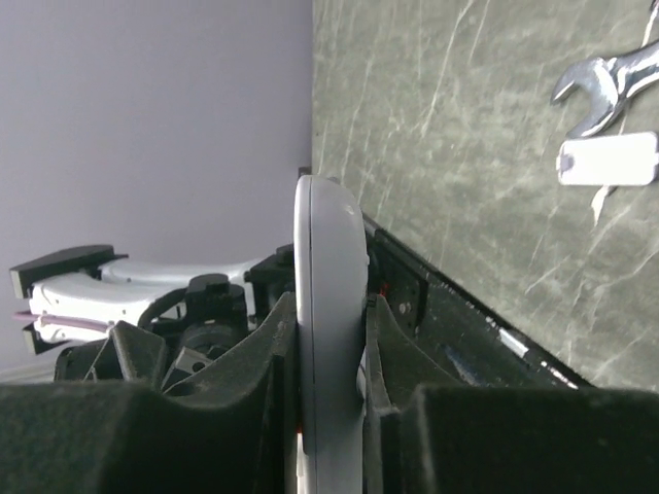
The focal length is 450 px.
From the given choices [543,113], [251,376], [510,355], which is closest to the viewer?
[251,376]

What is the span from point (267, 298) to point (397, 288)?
0.141m

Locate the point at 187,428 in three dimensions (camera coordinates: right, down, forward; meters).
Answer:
(-0.012, 0.016, 0.039)

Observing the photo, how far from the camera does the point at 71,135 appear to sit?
0.617 meters

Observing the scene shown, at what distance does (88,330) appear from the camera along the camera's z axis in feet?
1.401

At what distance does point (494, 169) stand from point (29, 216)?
2.031 ft

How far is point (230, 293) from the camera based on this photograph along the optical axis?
37.1cm

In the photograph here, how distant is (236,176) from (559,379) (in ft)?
1.828

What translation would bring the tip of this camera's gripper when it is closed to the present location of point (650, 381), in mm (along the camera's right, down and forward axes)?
(180, 59, 93)

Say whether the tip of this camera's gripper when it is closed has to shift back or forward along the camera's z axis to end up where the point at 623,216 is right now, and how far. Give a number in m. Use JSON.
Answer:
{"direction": "forward", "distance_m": 0.095}

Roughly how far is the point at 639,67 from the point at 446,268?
23.0 cm

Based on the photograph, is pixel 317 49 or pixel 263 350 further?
pixel 317 49

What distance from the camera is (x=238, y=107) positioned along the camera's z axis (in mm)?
680

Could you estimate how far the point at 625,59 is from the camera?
226 mm

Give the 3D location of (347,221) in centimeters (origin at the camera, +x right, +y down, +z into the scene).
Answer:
(0.5, -0.7, 11.6)

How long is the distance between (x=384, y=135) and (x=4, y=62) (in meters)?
0.475

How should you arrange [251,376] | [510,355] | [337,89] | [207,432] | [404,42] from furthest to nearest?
[337,89], [404,42], [510,355], [251,376], [207,432]

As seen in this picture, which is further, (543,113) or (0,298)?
(0,298)

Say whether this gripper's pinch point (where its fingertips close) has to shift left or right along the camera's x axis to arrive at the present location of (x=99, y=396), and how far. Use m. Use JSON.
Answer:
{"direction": "left", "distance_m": 0.020}

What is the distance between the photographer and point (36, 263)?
0.490 meters

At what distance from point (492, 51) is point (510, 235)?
137 millimetres

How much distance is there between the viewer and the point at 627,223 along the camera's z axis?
0.243m

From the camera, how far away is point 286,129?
28.25 inches

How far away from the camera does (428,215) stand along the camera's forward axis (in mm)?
430

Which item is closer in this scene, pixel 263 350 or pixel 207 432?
pixel 207 432

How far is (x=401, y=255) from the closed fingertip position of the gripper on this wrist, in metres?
0.342

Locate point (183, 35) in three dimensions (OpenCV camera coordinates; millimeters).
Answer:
(-199, -289, 617)
